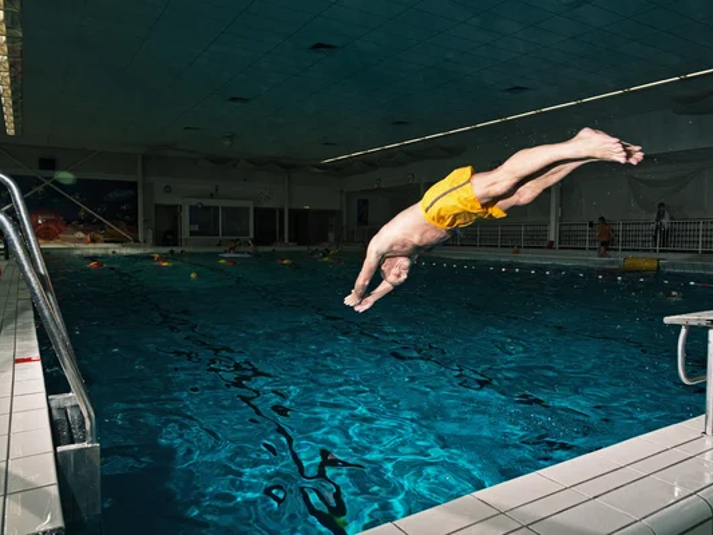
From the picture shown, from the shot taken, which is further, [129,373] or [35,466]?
[129,373]

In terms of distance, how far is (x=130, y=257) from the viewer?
17.5 metres

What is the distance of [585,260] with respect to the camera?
1427 cm

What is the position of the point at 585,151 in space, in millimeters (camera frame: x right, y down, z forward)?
(541, -274, 1208)

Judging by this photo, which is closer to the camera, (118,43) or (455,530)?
(455,530)

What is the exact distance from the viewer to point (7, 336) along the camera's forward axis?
15.0 ft

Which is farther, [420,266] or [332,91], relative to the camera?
[420,266]

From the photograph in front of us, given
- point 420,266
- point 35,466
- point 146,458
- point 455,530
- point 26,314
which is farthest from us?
point 420,266

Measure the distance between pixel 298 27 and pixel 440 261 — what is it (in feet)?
35.2

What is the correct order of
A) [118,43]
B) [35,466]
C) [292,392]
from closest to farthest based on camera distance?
[35,466] → [292,392] → [118,43]

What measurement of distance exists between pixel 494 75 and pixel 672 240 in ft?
31.7

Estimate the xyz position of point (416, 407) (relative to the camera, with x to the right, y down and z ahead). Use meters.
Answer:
(0.46, 1.06, 3.91)

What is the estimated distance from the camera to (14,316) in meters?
5.58

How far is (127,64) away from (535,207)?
601 inches

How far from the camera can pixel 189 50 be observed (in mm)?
8989

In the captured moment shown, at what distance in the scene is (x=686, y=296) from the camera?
9.17 m

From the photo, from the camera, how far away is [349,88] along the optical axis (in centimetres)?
1112

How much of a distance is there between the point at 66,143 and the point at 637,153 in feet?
69.6

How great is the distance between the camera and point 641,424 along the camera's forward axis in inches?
139

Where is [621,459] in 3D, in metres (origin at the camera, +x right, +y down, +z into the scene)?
(1.12, 0.81, 2.16)

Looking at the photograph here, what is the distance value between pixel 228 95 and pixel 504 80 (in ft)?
20.1

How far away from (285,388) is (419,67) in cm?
729

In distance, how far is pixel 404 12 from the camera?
7.20 m
